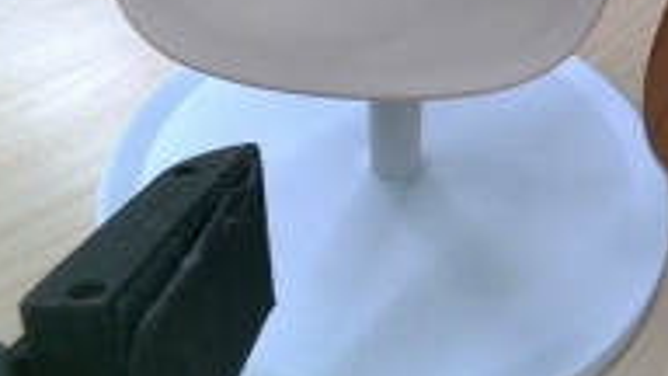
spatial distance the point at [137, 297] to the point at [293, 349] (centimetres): 16.5
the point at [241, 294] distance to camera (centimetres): 9.3
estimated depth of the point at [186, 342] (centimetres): 7.9
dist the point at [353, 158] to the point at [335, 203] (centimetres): 2.2
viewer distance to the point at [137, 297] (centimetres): 7.2
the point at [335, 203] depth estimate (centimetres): 27.1
